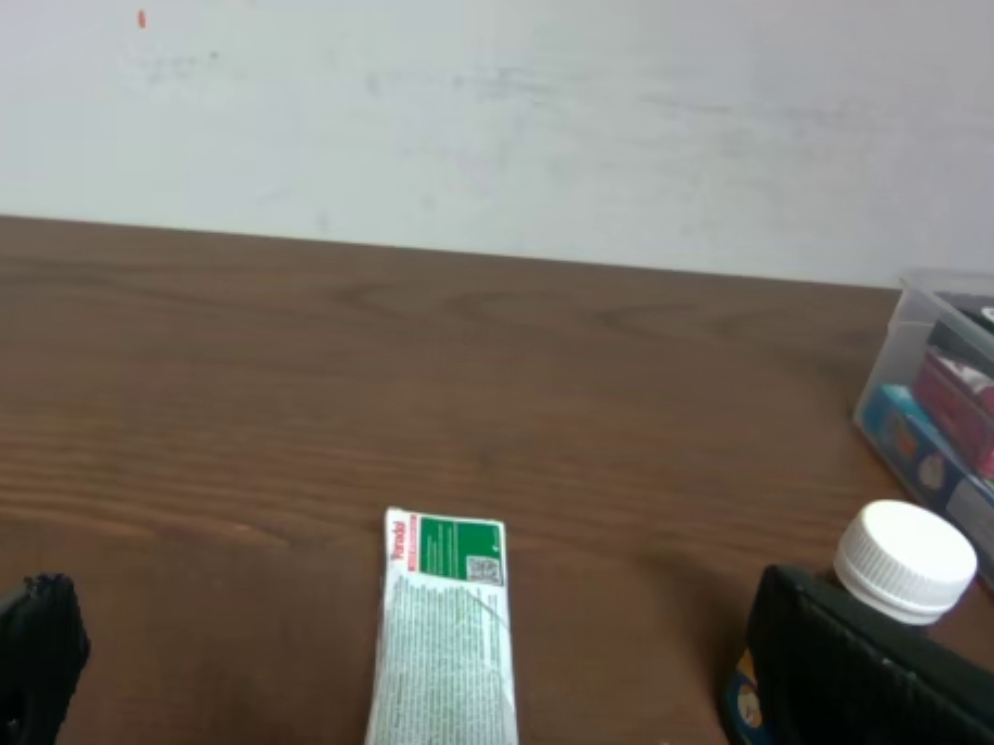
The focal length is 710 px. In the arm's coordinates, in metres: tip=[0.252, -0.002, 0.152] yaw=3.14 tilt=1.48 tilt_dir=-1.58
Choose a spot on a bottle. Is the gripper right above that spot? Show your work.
Bottle: at (903, 570)
Going straight down, the gripper lands: below the picture
Gap right in the picture ≈ 0.146 m
Gap up in the picture ≈ 0.070 m
Picture right, in the arm's axes = (cos(yaw), sin(yaw)) = (cos(3.14), sin(3.14)) = (-1.000, 0.002)
Picture up, in the arm's axes = (-sin(yaw), cos(yaw)) = (-0.002, -1.000)
Move = gap right * picture right + gap up * picture up = 0.146 * (-1.000, 0.002) + 0.070 * (-0.002, -1.000) = (-0.146, -0.070) m
New position = tip + move = (0.252, -0.002) + (-0.146, -0.070) = (0.106, -0.072) m
Length of the move = sqrt((-0.146)^2 + (-0.070)^2) = 0.162 m
Lined up (within 0.02 m)? 0.162 >= 0.02, so no
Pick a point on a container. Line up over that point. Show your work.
Container: at (971, 415)
Going straight down, the gripper lands: below the picture
Gap right in the picture ≈ 0.296 m
Gap up in the picture ≈ 0.218 m
Picture right, in the arm's axes = (cos(yaw), sin(yaw)) = (cos(3.14), sin(3.14)) = (-1.000, 0.002)
Picture up, in the arm's axes = (-sin(yaw), cos(yaw)) = (-0.002, -1.000)
Move = gap right * picture right + gap up * picture up = 0.296 * (-1.000, 0.002) + 0.218 * (-0.002, -1.000) = (-0.296, -0.217) m
New position = tip + move = (0.252, -0.002) + (-0.296, -0.217) = (-0.044, -0.219) m
Length of the move = sqrt((-0.296)^2 + (-0.217)^2) = 0.367 m
Already lined up (within 0.02 m)? 0.367 >= 0.02, so no
